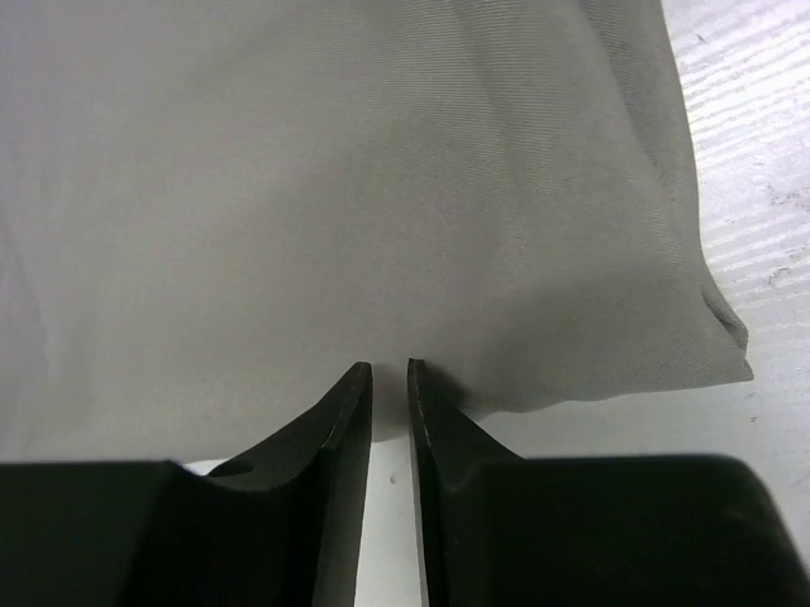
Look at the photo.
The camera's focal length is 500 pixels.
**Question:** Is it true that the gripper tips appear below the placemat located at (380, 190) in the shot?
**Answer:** Yes.

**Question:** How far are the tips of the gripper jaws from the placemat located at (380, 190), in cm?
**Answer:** Approximately 5.5 centimeters.

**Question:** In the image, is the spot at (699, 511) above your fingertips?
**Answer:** No.

